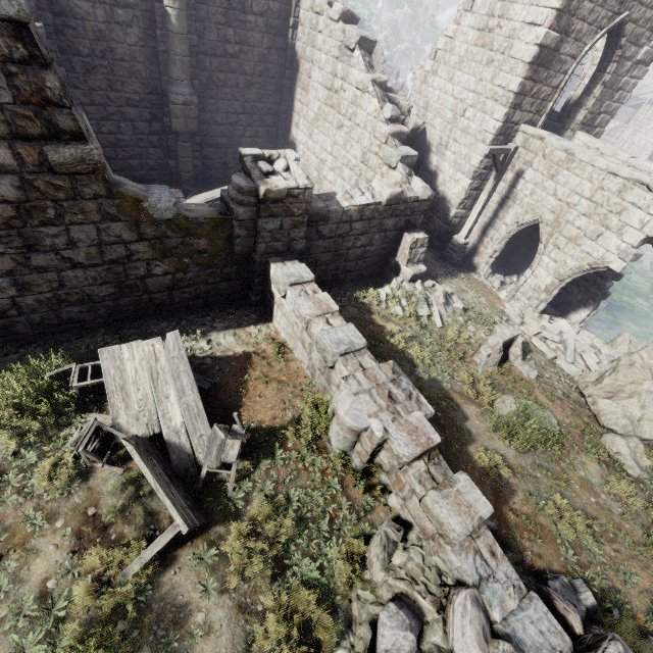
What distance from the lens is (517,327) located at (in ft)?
30.4

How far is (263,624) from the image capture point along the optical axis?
14.3 ft

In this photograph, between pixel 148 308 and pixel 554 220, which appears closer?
pixel 148 308

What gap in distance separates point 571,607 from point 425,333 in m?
6.46

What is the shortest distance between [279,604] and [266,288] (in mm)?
6523

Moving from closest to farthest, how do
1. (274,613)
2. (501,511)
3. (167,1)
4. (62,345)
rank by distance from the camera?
(274,613) < (501,511) < (62,345) < (167,1)

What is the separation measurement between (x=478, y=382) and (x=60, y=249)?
32.4ft

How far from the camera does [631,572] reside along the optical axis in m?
5.72

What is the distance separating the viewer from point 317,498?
564cm

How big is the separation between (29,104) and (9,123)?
0.41m

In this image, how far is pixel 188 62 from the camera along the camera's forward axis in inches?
476

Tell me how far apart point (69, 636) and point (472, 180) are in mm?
15985

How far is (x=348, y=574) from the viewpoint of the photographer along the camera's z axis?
4.80 m

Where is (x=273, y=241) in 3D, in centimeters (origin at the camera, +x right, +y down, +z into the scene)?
(-131, -212, 812)

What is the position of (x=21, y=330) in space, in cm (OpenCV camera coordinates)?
(-642, 8, 688)

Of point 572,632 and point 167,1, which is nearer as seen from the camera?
point 572,632

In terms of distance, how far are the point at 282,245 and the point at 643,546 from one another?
9.67 meters

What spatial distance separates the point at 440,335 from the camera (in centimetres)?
987

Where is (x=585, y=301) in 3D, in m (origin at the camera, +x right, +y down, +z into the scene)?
(10.87, -1.05, 13.73)

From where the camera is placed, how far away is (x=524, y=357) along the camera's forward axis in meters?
9.84

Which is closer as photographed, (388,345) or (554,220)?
(388,345)

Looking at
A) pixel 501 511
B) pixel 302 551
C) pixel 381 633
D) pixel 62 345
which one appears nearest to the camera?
pixel 381 633

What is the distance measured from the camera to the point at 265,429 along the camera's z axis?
6.51 m
